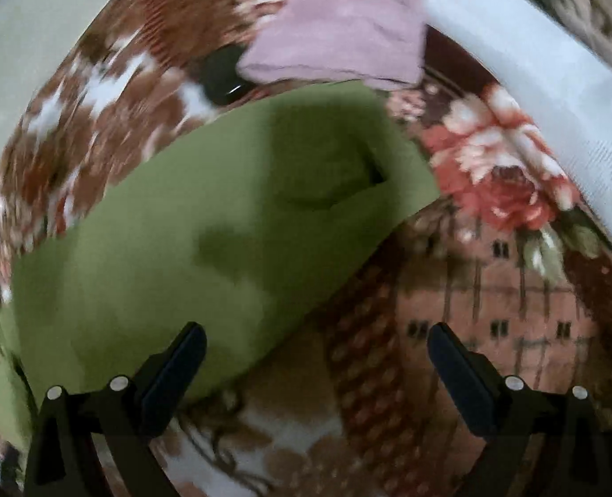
Query: Tell me how far into the scene point (317, 188) sits, measured from the camera. A rough figure will do.
Result: 20 cm
Query: Is point (504, 185) farther from the camera than point (123, 313)? Answer yes or no.
Result: no
Query: Please tell me the depth of the floral blanket at (488, 300) as seen from the camera. A rough figure will do.
Result: 15 cm
Query: Camera distance of point (375, 39)? A rough figure will do.
Result: 19 cm
